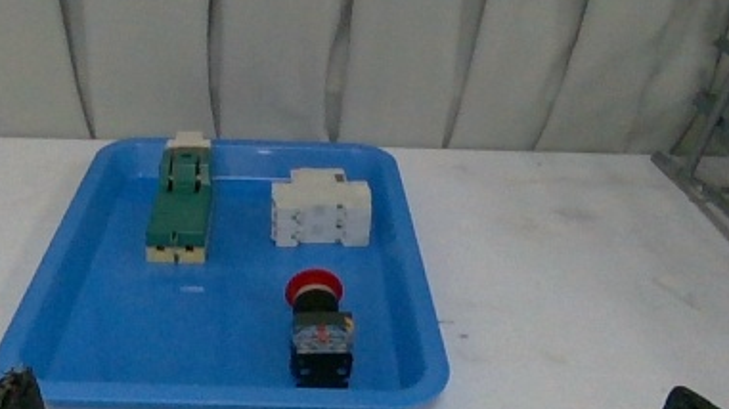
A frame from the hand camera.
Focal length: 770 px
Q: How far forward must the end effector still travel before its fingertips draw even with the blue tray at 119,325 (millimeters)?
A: About 333 millimeters.
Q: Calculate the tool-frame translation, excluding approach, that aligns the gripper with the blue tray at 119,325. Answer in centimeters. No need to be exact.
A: The gripper should go 11 centimeters to the left and 25 centimeters down.
